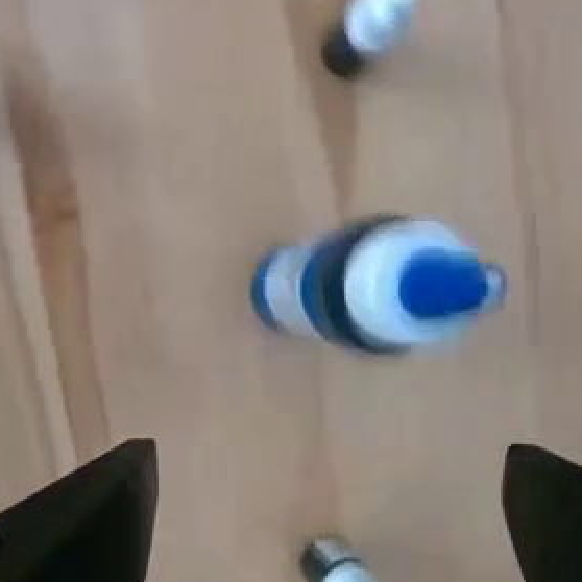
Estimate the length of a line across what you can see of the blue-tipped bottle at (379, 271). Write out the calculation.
Actual span: about 3.1 cm
Edge pixels: (379, 217), (379, 351)
Span in the image = 351 - 217 = 134 px
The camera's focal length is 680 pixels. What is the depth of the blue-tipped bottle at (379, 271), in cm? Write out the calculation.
Depth = focal length * actual span / span in the image = 680 * 3.1 / 134 = 15.7 cm
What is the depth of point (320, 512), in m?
0.245
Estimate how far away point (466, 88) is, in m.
0.245
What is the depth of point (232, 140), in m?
0.225
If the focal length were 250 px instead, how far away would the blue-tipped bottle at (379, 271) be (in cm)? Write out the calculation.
Depth = focal length * actual span / span in the image = 250 * 3.1 / 134 = 5.8 cm
